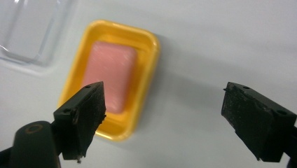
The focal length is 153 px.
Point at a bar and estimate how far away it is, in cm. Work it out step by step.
Pixel: (110, 75)
Opposite edges: (86, 70), (128, 82)
Size in the image = sqrt((128 - 86)^2 + (82 - 70)^2) = 44 px
Real size: about 5.0 cm
Depth = focal length * real size / size in the image = 153 * 5.0 / 44 = 17.4 cm
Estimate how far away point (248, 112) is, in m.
0.075
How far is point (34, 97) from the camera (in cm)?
21.7
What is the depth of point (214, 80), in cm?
19.3
